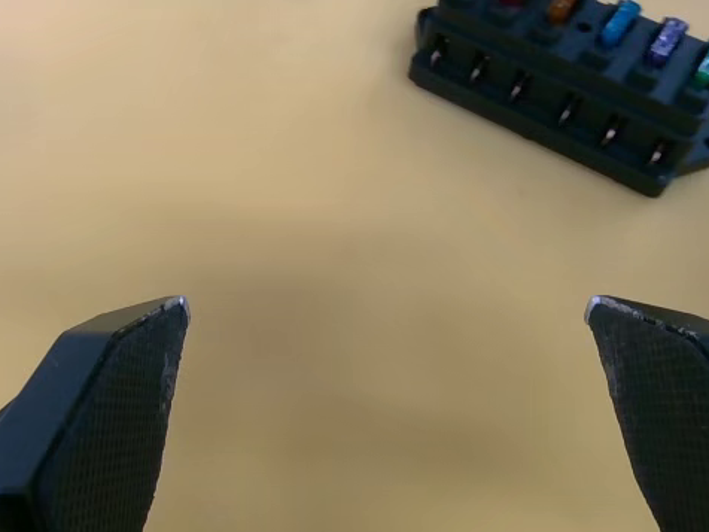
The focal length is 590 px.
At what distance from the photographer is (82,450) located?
61 millimetres

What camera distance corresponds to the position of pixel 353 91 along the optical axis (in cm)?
19.8

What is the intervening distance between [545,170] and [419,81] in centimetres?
5.1

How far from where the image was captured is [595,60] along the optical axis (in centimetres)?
17.0

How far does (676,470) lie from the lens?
0.254 feet

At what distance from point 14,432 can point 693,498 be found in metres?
0.08

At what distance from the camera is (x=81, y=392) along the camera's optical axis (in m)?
0.06

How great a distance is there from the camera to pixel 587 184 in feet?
0.60

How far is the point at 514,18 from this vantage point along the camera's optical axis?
0.18 metres

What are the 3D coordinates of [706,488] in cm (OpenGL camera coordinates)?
(4.3, -2.7, -7.2)

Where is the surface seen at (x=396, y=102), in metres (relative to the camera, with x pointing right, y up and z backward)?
(0.014, 0.055, -0.197)

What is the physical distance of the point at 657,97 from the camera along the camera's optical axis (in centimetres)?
16.6

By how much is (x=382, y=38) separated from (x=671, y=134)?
101mm

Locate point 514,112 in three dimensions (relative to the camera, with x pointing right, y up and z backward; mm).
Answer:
(50, 48, -186)

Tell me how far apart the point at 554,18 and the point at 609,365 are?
12.1 cm

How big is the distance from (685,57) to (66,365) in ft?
0.61

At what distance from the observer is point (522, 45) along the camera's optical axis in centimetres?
17.7
